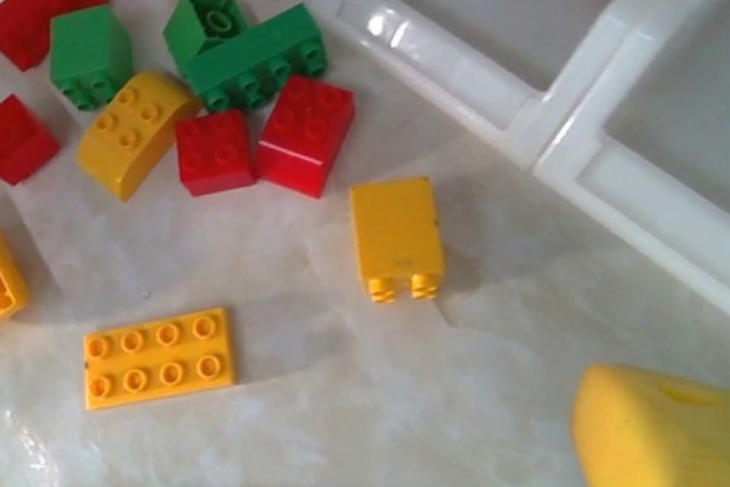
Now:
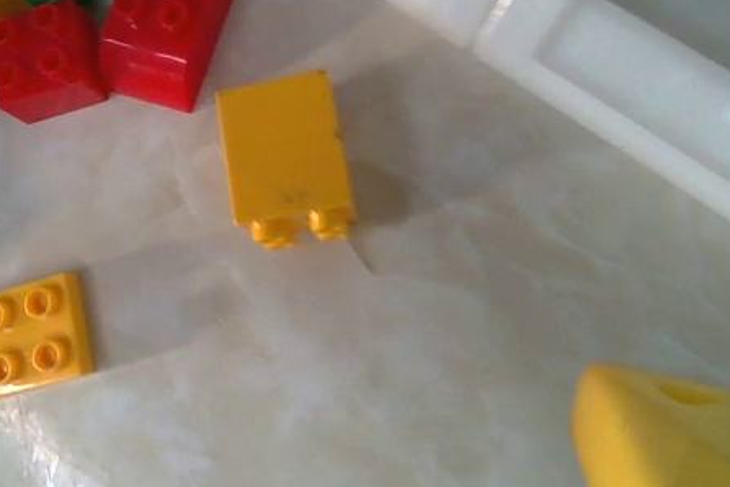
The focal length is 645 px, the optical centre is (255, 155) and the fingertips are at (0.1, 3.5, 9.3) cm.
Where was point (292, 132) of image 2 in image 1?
[403, 218]
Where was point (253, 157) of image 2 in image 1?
[375, 233]
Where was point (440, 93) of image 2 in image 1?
[505, 200]
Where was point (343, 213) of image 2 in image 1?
[436, 278]
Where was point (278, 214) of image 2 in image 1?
[391, 274]
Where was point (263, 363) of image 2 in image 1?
[366, 387]
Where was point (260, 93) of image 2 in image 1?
[382, 189]
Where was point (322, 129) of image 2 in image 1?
[425, 218]
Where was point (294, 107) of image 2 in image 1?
[405, 200]
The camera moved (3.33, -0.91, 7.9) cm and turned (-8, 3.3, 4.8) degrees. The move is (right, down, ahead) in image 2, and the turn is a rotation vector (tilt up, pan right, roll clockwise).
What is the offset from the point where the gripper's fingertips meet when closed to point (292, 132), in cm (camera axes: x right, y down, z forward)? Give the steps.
Same point in image 1: (403, 218)
Lens distortion: small
Without the rotation = (403, 218) rotated by (8, -3.3, -4.8) degrees = (365, 117)
Disparity in x = 365 − 292 = 73 px
Pixels from centre = 365 − 255 = 110 px
Depth = (focal length × move right − pixels from centre × move ahead) ÷ disparity = (645 × 3.33 − 110 × 7.9) ÷ 73 = (2147.85 − 869) ÷ 73 = 1278.85 ÷ 73 = 17.5 cm
Right of the camera = (x − centre x) × depth ÷ focal length = (292 − 255) × 17.5 ÷ 645 = 1.0 cm
Down from the camera = (y − centre y) × depth ÷ focal length = (132 − 155) × 17.5 ÷ 645 = -0.6 cm
From the fingertips = (right, down, depth) − fingertips = (1.0, -0.6, 17.5) − (0.1, 3.5, 9.3) = (0.9, -4.1, 8.2) cm
Is that point where the fingertips would close? no
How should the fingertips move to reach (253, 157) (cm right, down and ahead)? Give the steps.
Same point in image 1: (375, 233)
Lens distortion: small
Without the rotation = (375, 233) rotated by (8, -3.3, -4.8) degrees = (339, 134)
Disparity in x = 339 − 253 = 86 px
Pixels from centre = 339 − 255 = 84 px
Depth = (focal length × move right − pixels from centre × move ahead) ÷ disparity = (645 × 3.33 − 84 × 7.9) ÷ 86 = (2147.85 − 663.6) ÷ 86 = 1484.25 ÷ 86 = 17.3 cm
Right of the camera = (x − centre x) × depth ÷ focal length = (253 − 255) × 17.3 ÷ 645 = -0.1 cm
Down from the camera = (y − centre y) × depth ÷ focal length = (157 − 155) × 17.3 ÷ 645 = 0.1 cm
From the fingertips = (right, down, depth) − fingertips = (-0.1, 0.1, 17.3) − (0.1, 3.5, 9.3) = (-0.2, -3.4, 8.0) cm
Is that point where the fingertips would close? no
